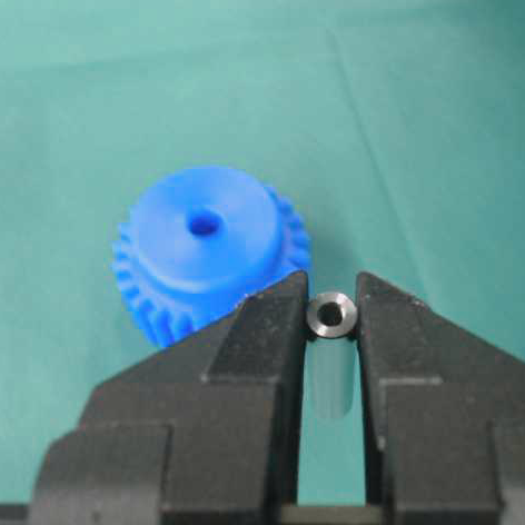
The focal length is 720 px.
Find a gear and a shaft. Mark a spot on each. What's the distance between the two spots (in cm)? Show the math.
Gear: at (207, 270), depth ≈ 26.8 cm
Shaft: at (333, 316), depth ≈ 14.5 cm
Difference in the image plane ≈ 4.7 cm
Depth difference = 26.8 - 14.5 = 12.3 cm
Total distance = sqrt(difference in the image plane^2 + depth difference^2) = sqrt(4.7^2 + 12.3^2) = 13.2 cm
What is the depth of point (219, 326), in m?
0.115
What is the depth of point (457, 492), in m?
0.078
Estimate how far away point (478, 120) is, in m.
0.372
